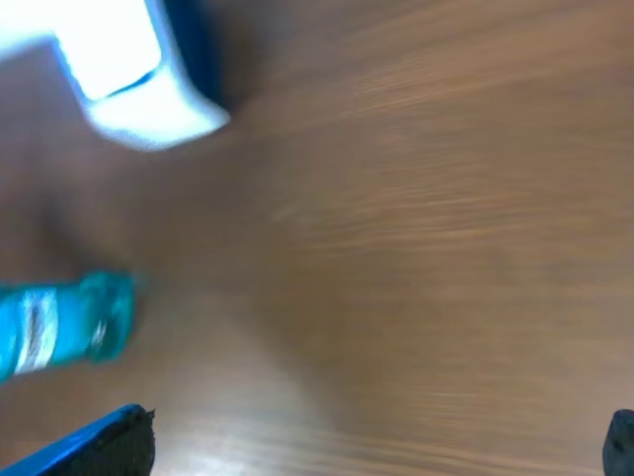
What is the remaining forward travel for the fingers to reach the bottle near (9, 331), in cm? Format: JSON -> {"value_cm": 22.1}
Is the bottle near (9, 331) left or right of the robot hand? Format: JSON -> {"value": "left"}
